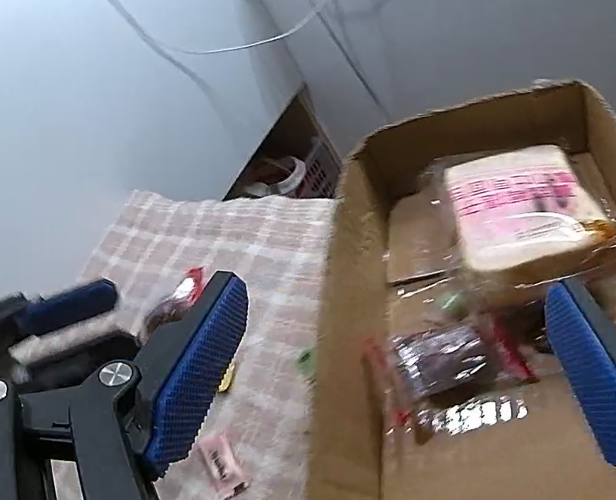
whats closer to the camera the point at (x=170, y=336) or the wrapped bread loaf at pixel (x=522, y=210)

point at (x=170, y=336)

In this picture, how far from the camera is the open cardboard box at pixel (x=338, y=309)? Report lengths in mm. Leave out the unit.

242

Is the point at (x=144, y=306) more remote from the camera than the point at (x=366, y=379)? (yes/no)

yes

